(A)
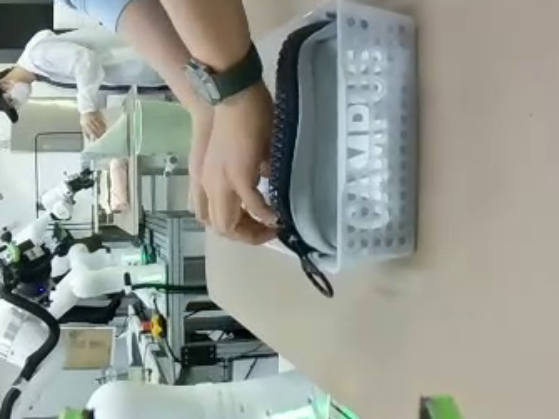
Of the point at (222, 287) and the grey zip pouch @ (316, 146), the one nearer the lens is the grey zip pouch @ (316, 146).
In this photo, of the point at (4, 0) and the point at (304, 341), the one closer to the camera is the point at (304, 341).
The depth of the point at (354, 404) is 581 mm.
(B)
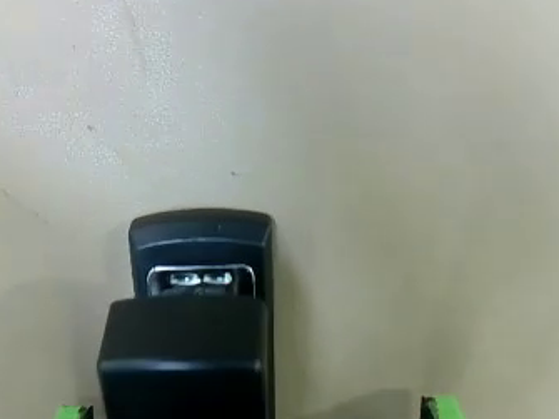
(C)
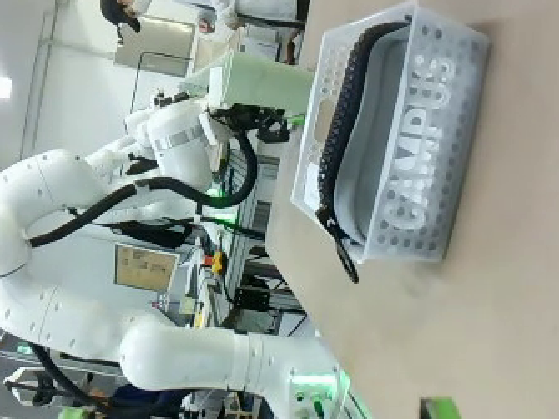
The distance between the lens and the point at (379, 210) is 468 mm.
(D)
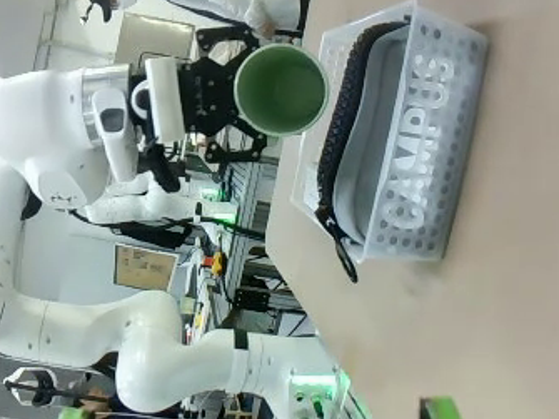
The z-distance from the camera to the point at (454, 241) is 484 mm.
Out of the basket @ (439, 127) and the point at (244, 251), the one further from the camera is the point at (244, 251).
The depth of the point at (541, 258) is 366 mm.
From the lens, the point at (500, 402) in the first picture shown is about 379 mm away.
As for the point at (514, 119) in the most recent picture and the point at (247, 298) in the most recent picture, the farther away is the point at (247, 298) in the most recent picture.
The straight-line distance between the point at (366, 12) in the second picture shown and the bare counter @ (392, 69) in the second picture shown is 14 mm.
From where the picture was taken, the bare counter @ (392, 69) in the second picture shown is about 132 mm away.
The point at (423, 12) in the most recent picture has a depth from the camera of 446 mm.
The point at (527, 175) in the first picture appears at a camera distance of 359 mm.
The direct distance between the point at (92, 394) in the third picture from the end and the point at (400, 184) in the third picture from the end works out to 96 mm.
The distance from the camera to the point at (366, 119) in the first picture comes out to 458 mm.
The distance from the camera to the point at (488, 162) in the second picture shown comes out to 139 mm.
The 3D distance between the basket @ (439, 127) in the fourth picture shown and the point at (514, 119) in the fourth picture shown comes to 70 mm.
